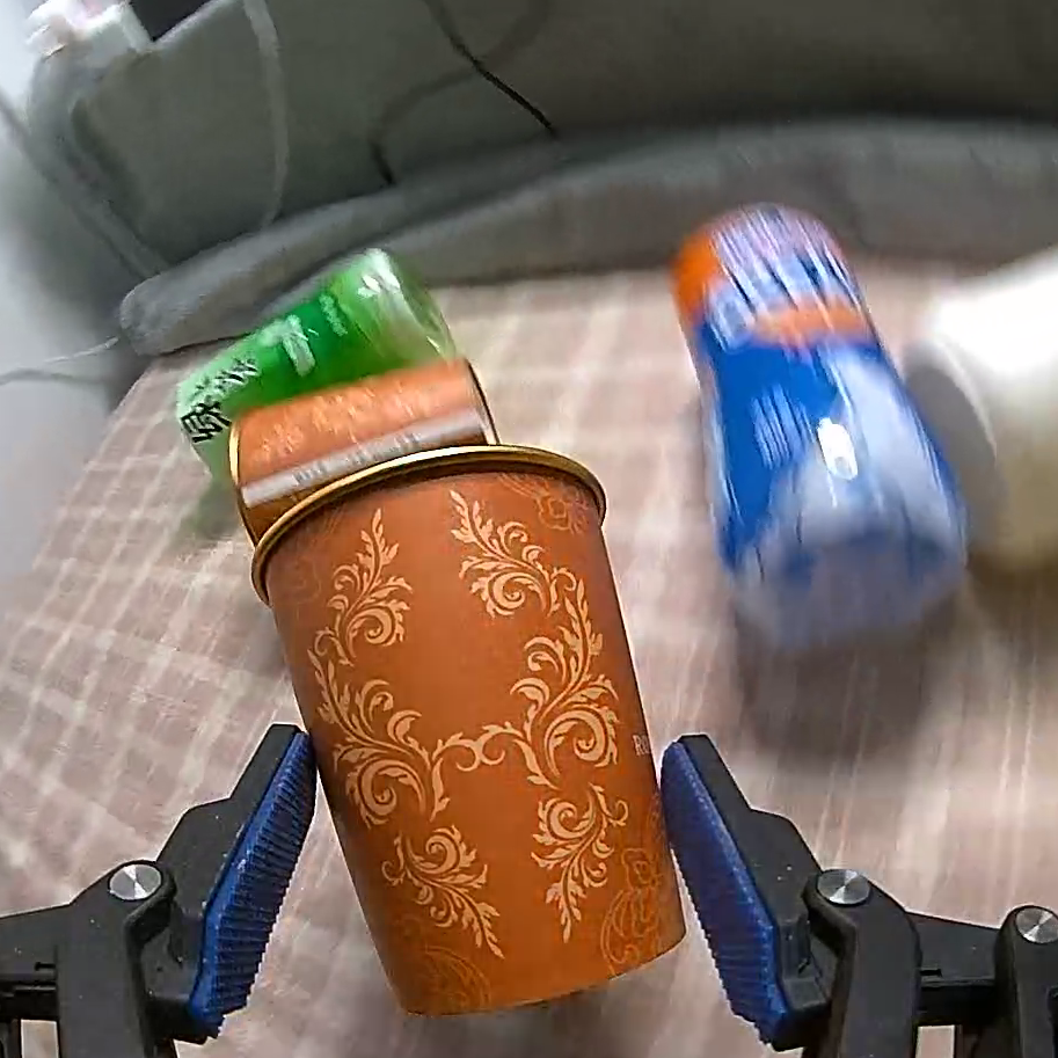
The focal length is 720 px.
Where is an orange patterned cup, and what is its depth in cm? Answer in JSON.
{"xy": [442, 597], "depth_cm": 10.3}
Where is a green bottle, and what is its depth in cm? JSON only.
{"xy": [371, 320], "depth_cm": 26.5}
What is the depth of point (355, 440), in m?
0.22
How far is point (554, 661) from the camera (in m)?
0.10
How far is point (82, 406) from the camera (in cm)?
49.2
